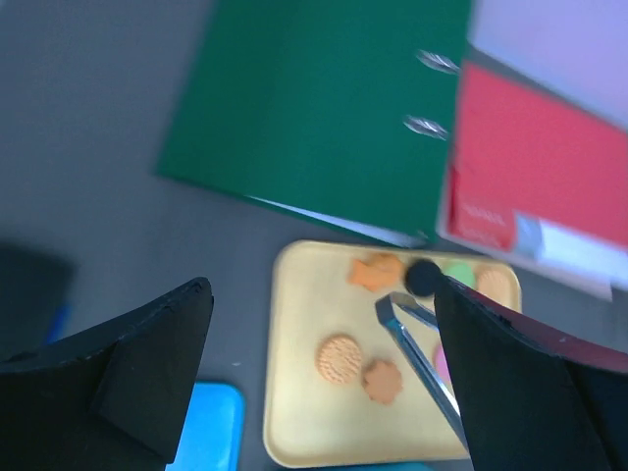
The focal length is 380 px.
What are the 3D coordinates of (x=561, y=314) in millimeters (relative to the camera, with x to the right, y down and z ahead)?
(321, 104, 502)

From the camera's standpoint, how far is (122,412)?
8.5 centimetres

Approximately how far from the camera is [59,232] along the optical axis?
0.345 meters

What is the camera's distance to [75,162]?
1.170 ft

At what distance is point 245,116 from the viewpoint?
0.390 m

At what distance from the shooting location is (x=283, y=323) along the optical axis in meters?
0.391

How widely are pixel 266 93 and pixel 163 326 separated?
339 mm

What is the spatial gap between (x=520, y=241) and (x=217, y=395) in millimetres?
383

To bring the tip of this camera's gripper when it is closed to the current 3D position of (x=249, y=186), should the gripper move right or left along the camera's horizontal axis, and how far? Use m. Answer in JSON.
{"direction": "left", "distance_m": 0.069}

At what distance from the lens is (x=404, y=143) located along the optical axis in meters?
0.399

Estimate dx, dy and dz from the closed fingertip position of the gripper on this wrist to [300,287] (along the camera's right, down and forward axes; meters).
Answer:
(-0.020, 0.035, 0.253)

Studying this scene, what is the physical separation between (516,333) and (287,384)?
330 millimetres

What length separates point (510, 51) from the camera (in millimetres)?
536

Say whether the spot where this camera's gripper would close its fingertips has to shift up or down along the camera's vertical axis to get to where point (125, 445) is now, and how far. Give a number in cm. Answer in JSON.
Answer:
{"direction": "down", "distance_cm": 2.9}

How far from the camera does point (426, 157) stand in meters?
0.397

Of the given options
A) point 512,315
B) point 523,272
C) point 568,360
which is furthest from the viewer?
point 523,272

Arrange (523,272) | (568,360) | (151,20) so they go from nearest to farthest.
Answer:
1. (568,360)
2. (151,20)
3. (523,272)

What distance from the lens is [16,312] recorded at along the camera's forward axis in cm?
31.0

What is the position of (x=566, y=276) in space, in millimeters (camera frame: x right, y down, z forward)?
(332, 54, 508)

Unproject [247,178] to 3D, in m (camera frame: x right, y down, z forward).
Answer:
(-0.070, -0.057, 0.378)

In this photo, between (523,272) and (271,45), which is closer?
(271,45)

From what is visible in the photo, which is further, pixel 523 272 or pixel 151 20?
pixel 523 272

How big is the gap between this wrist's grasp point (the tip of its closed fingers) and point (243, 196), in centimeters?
25.3

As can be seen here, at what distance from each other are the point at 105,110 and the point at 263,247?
205 mm

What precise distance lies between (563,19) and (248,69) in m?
0.396

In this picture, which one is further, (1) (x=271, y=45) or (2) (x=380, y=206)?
(1) (x=271, y=45)

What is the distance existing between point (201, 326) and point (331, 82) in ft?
1.104
